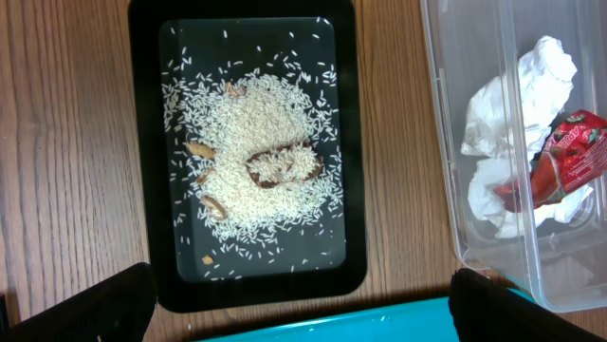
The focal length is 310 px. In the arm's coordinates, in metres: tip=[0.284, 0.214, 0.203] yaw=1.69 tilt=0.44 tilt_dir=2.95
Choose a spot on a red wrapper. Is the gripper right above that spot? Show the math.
Red wrapper: at (572, 164)
Spot straight below the gripper: (273, 199)
Error right in the picture: about 0.293 m
Error up in the picture: about 0.038 m
Picture right, in the arm's axes = (cos(yaw), sin(yaw)) = (cos(1.69), sin(1.69)) = (-0.119, 0.993)
Picture up, in the arm's axes = (-sin(yaw), cos(yaw)) = (-0.993, -0.119)
Move = error right * picture right + error up * picture up = 0.293 * (-0.119, 0.993) + 0.038 * (-0.993, -0.119) = (-0.073, 0.286) m
Goal = tip + move = (0.284, 0.214) + (-0.073, 0.286) = (0.211, 0.500) m
Distance to move = sqrt((-0.073)^2 + 0.286^2) = 0.295 m
Lined up (within 0.02 m)? 0.295 >= 0.02, so no
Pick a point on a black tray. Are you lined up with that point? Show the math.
Black tray: at (332, 275)
Spot straight below the gripper: (273, 199)
Error right in the picture: about 0.060 m
Error up in the picture: about -0.077 m
Picture right, in the arm's axes = (cos(yaw), sin(yaw)) = (cos(1.69), sin(1.69)) = (-0.119, 0.993)
Picture up, in the arm's axes = (-sin(yaw), cos(yaw)) = (-0.993, -0.119)
Move = error right * picture right + error up * picture up = 0.060 * (-0.119, 0.993) + (-0.077) * (-0.993, -0.119) = (0.069, 0.069) m
Goal = tip + move = (0.284, 0.214) + (0.069, 0.069) = (0.353, 0.283) m
Distance to move = sqrt(0.069^2 + 0.069^2) = 0.098 m
Lined up (within 0.02 m)? 0.098 >= 0.02, so no
